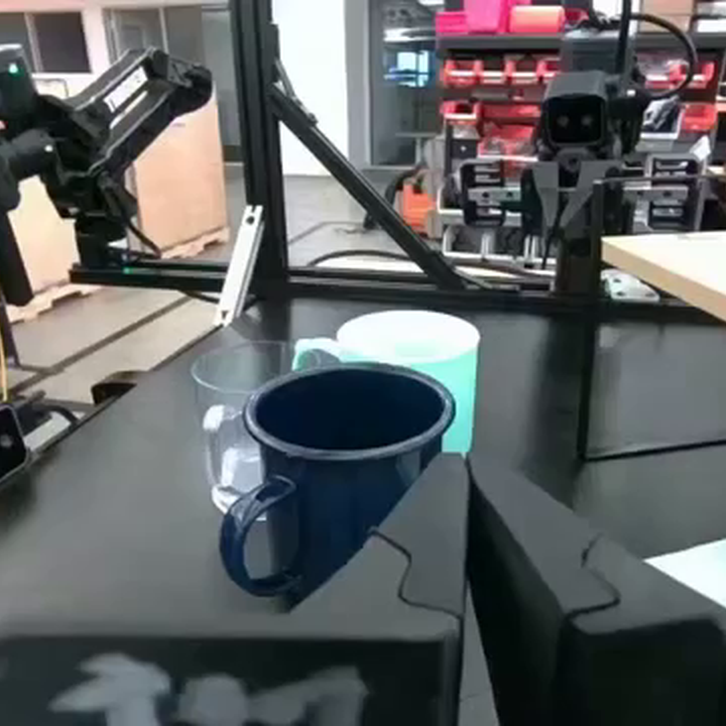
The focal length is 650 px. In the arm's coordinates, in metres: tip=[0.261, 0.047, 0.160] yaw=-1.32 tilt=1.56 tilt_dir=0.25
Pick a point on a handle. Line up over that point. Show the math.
Handle: at (267, 585)
Spot straight below the gripper: below the picture
Gap right in the picture ≈ -0.070 m
Gap up in the picture ≈ 0.140 m
Picture right, in the arm's axes = (cos(yaw), sin(yaw)) = (cos(-1.32), sin(-1.32)) = (0.248, -0.969)
Picture up, in the arm's axes = (-sin(yaw), cos(yaw)) = (0.969, 0.248)
Move = gap right · picture right + gap up · picture up = -0.070 · (0.248, -0.969) + 0.140 · (0.969, 0.248) = (0.118, 0.103) m
Goal = tip + move = (0.261, 0.047) + (0.118, 0.103) = (0.379, 0.150) m
Length of the move = √(0.118² + 0.103²) = 0.157 m
Lined up before moving (within 0.02 m)? 0.157 ≥ 0.02, so no
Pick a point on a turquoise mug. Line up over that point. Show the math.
Turquoise mug: at (424, 341)
Spot straight below the gripper: below the picture
Gap right in the picture ≈ 0.005 m
Gap up in the picture ≈ 0.308 m
Picture right, in the arm's axes = (cos(yaw), sin(yaw)) = (cos(-1.32), sin(-1.32)) = (0.248, -0.969)
Picture up, in the arm's axes = (-sin(yaw), cos(yaw)) = (0.969, 0.248)
Move = gap right · picture right + gap up · picture up = 0.005 · (0.248, -0.969) + 0.308 · (0.969, 0.248) = (0.300, 0.072) m
Goal = tip + move = (0.261, 0.047) + (0.300, 0.072) = (0.561, 0.119) m
Length of the move = √(0.300² + 0.072²) = 0.309 m
Lined up before moving (within 0.02 m)? 0.309 ≥ 0.02, so no
